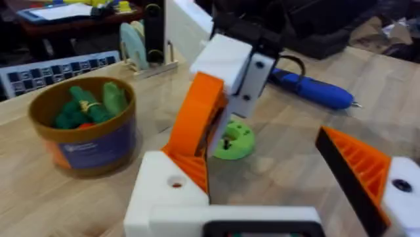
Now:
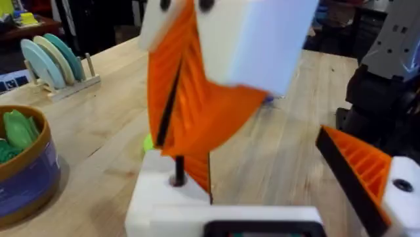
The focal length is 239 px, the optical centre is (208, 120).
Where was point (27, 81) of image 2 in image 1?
[115, 61]
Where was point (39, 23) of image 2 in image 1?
[132, 11]
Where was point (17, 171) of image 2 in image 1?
[108, 132]
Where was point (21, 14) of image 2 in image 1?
[120, 2]
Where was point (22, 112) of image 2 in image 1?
[117, 85]
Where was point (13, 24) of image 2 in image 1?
[112, 10]
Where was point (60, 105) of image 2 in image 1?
[142, 84]
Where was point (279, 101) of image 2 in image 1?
[354, 111]
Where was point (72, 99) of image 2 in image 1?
[152, 80]
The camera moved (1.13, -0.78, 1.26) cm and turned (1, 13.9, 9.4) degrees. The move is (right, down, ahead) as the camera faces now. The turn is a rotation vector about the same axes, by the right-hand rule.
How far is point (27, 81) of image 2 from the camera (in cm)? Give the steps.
Same point in image 1: (115, 61)
Lens distortion: small
With the camera's turn undone = (115, 61) rotated by (-1, -13.9, -9.4) degrees = (31, 81)
Parallax in x = 31 − 27 = 4 px, too small to triangulate
Estimated depth ≈ 131.9 cm
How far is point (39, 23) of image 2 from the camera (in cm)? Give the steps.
Same point in image 1: (132, 11)
Lens distortion: small
With the camera's turn undone = (132, 11) rotated by (-1, -13.9, -9.4) degrees = (43, 23)
Parallax in x = 43 − 39 = 4 px, too small to triangulate
Estimated depth ≈ 130.0 cm
